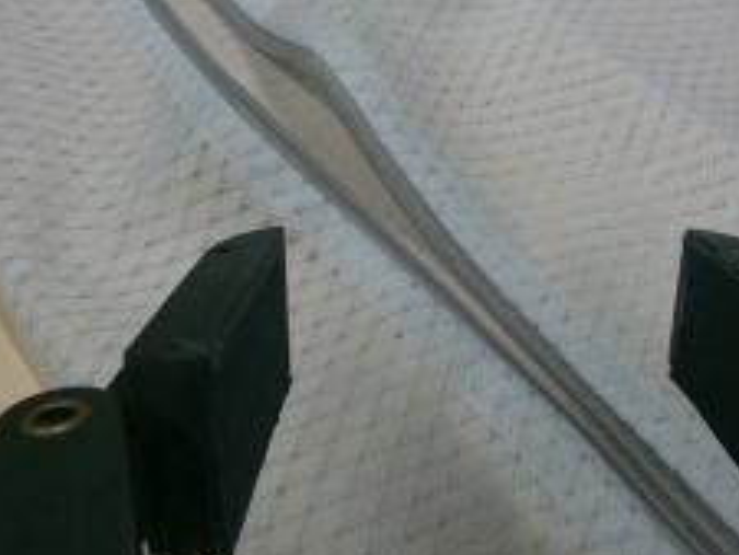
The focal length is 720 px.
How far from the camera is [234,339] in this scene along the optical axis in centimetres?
7.7

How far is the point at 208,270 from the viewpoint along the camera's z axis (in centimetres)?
8.9

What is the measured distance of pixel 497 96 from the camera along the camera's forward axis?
7.46 inches

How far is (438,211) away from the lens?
0.554 feet

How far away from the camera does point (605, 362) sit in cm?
15.2

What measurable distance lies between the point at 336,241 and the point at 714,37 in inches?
5.04

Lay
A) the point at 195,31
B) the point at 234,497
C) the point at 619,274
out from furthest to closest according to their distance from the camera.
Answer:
the point at 195,31 > the point at 619,274 > the point at 234,497

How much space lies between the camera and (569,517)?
0.451ft

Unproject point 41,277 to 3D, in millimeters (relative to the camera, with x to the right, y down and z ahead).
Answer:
(-74, 0, 167)

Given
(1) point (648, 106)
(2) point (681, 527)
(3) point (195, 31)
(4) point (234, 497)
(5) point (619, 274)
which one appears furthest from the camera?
(3) point (195, 31)

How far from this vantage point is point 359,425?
149mm

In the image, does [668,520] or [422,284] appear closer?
[668,520]

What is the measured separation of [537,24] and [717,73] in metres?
0.05

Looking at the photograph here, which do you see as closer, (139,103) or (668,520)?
(668,520)

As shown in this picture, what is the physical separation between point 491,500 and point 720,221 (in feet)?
0.29

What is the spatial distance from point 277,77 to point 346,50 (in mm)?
27

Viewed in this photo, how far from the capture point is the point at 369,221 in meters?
0.17

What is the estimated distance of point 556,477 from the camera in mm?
141

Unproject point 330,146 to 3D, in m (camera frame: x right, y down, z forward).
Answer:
(-0.010, -0.034, 0.185)

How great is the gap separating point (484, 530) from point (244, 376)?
0.08 m

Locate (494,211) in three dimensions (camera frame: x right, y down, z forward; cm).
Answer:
(3.1, -1.6, 17.2)

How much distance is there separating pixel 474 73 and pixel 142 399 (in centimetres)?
14.7

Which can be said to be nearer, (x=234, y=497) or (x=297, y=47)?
(x=234, y=497)
